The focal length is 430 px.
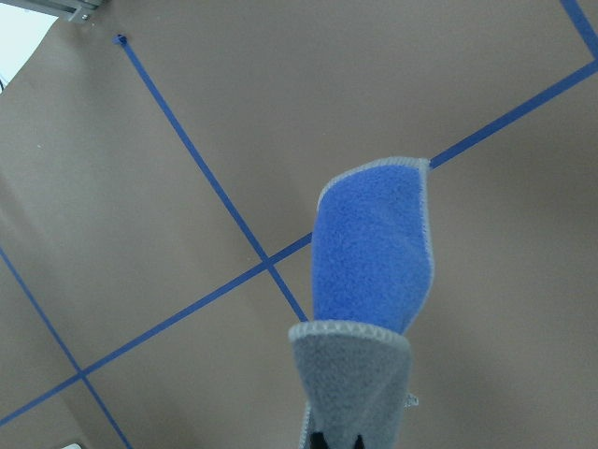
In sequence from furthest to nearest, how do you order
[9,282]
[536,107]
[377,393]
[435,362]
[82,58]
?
1. [9,282]
2. [82,58]
3. [435,362]
4. [536,107]
5. [377,393]

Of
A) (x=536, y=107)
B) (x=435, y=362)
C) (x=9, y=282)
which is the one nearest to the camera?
(x=536, y=107)

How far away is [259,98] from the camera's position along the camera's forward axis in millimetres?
485

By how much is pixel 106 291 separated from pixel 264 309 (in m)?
0.251

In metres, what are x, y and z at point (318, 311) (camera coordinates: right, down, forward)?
(0.008, 0.040, 0.197)

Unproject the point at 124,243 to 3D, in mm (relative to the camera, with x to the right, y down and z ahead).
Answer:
(-243, 28, 598)

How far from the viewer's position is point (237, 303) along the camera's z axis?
0.559m

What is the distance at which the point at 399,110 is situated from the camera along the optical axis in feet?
1.437

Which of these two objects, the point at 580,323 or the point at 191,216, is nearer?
the point at 580,323

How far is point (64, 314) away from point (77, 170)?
23.5 centimetres

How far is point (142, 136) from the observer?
547 mm

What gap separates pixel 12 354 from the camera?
73.8 centimetres

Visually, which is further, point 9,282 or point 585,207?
point 9,282

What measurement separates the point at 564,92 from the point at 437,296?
0.760 feet

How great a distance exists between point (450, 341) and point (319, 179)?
231 mm

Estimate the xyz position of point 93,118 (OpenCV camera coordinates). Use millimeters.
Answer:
(-270, -137, 566)

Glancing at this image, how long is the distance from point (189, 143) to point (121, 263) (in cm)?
20.9

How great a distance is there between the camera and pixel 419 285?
0.683 ft

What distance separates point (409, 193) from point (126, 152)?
44.3 cm

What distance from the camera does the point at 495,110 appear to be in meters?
0.409

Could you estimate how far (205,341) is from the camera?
59.1 cm

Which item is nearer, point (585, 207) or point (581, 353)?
point (585, 207)

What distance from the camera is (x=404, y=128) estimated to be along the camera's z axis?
0.441 m
